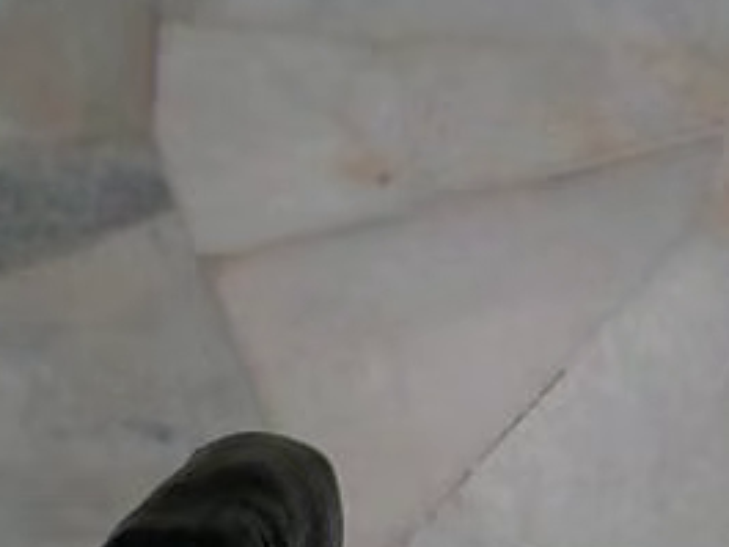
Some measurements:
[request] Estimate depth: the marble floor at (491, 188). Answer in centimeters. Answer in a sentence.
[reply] Relative to the camera, the marble floor at (491, 188) sits at a depth of 68.7 cm.
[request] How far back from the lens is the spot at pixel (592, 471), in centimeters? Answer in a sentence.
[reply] Along the camera's viewing axis, the spot at pixel (592, 471) is 66.1 cm out.
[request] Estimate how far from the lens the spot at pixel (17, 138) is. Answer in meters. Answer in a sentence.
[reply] Seen from the camera, the spot at pixel (17, 138) lies at a depth of 0.837 m.
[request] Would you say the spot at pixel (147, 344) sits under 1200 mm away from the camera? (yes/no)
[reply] Yes.
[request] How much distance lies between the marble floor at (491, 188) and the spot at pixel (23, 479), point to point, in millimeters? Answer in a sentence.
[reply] The straight-line distance between the marble floor at (491, 188) and the spot at pixel (23, 479) is 413 mm.
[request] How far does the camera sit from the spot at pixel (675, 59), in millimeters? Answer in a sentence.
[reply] The spot at pixel (675, 59) is at a depth of 640 mm.
